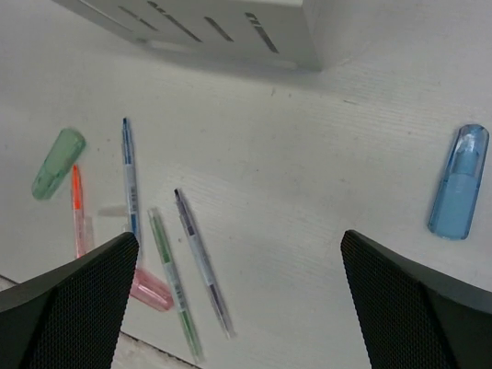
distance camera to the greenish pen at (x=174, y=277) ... 13.5 in.
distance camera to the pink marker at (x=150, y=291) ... 13.7 in.
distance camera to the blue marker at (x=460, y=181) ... 10.2 in.
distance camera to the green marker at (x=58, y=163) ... 14.4 in.
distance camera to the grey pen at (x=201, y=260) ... 13.1 in.
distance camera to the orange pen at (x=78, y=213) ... 14.6 in.
